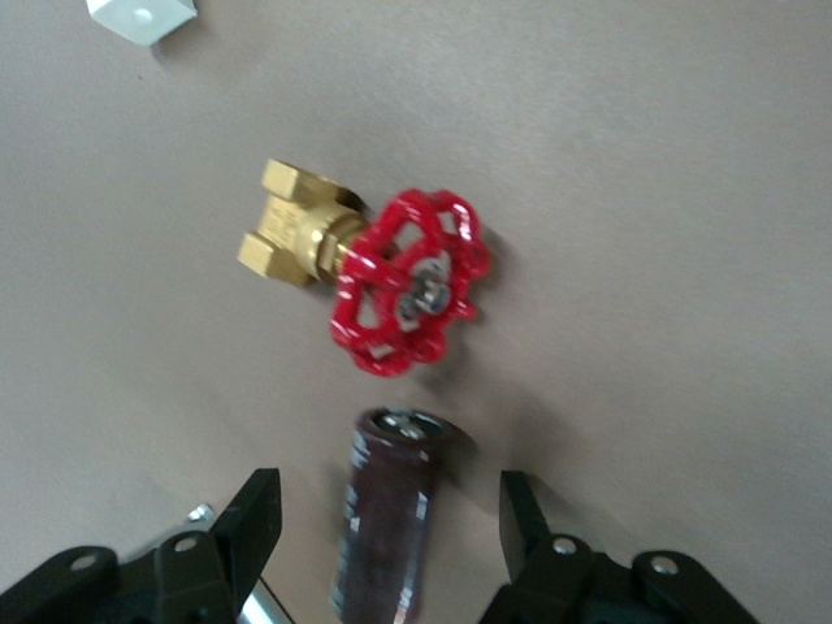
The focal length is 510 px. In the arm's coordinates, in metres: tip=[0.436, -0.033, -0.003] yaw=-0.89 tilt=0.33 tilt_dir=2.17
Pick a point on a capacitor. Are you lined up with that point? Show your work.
Capacitor: pixel (399, 445)
Spot straight below the gripper: (388, 508)
Gap right in the image ≈ 0.015 m
Gap up in the image ≈ 0.029 m
Image right, in the arm's axes = (cos(yaw), sin(yaw)) = (cos(-0.89), sin(-0.89)) = (0.629, -0.777)
Image up, in the arm's axes = (-sin(yaw), cos(yaw)) = (0.777, 0.629)
Move = gap right × image right + gap up × image up = 0.015 × (0.629, -0.777) + 0.029 × (0.777, 0.629) = (0.032, 0.007) m
Goal = tip + move = (0.436, -0.033) + (0.032, 0.007) = (0.468, -0.026) m
Length of the move = √(0.032² + 0.007²) = 0.033 m
Lined up (within 0.02 m)? 0.033 ≥ 0.02, so no
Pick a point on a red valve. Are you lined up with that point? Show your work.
Red valve: pixel (417, 285)
Spot straight below the gripper: (388, 508)
Gap right in the image ≈ 0.022 m
Gap up in the image ≈ 0.072 m
Image right, in the arm's axes = (cos(yaw), sin(yaw)) = (cos(-0.89), sin(-0.89)) = (0.629, -0.777)
Image up, in the arm's axes = (-sin(yaw), cos(yaw)) = (0.777, 0.629)
Move = gap right × image right + gap up × image up = 0.022 × (0.629, -0.777) + 0.072 × (0.777, 0.629) = (0.070, 0.028) m
Goal = tip + move = (0.436, -0.033) + (0.070, 0.028) = (0.506, -0.005) m
Length of the move = √(0.070² + 0.028²) = 0.075 m
Lined up (within 0.02 m)? 0.075 ≥ 0.02, so no
